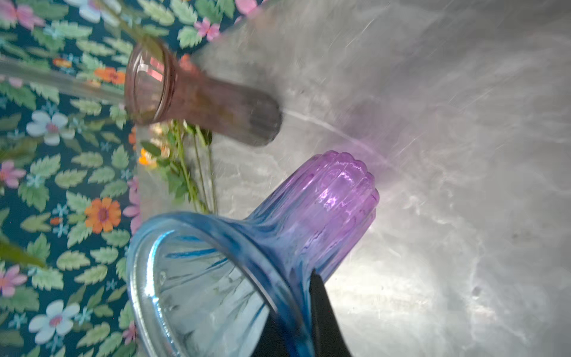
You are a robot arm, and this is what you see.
[request] Depth comparison between the spot at (263, 311) and the spot at (386, 339): which is farther?
[reply] the spot at (386, 339)
[request] Depth comparison between the spot at (276, 166) and the spot at (453, 115): which is farther?
[reply] the spot at (276, 166)
[request] Depth comparison between the spot at (404, 255) and the spot at (65, 308): which is farther?
[reply] the spot at (65, 308)
